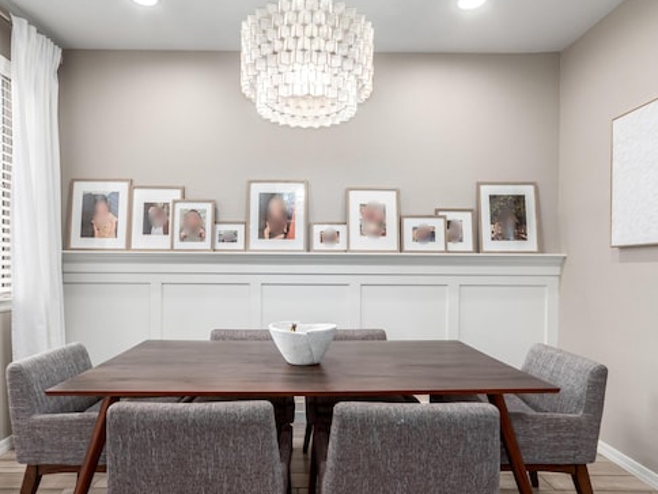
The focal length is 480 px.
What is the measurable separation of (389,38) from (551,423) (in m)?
2.46

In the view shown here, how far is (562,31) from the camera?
3131mm

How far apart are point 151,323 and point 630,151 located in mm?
3034

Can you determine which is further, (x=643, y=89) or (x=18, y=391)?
(x=643, y=89)

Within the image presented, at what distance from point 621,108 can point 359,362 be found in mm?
2121

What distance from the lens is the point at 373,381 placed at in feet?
5.40

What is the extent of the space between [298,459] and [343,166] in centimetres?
189

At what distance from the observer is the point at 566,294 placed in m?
3.29

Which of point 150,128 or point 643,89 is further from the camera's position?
point 150,128

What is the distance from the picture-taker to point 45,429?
168 cm

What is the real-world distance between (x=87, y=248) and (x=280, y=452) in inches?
89.0

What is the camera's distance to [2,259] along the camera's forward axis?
2742mm

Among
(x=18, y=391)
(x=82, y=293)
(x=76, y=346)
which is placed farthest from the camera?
(x=82, y=293)

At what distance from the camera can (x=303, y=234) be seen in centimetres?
328

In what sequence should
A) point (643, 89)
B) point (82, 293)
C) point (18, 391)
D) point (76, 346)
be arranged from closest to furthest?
point (18, 391)
point (76, 346)
point (643, 89)
point (82, 293)

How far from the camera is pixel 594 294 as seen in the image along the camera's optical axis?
9.84 feet

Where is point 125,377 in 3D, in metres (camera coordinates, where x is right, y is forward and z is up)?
(-0.71, 1.64, -0.46)

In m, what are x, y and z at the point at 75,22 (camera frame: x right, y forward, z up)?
(-1.54, 2.89, 1.36)

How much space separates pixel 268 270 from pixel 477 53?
2069 millimetres

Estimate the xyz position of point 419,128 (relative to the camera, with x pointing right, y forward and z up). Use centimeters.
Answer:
(62, 339, 81)

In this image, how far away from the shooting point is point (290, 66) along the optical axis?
1760mm

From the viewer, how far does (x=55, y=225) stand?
9.70 feet
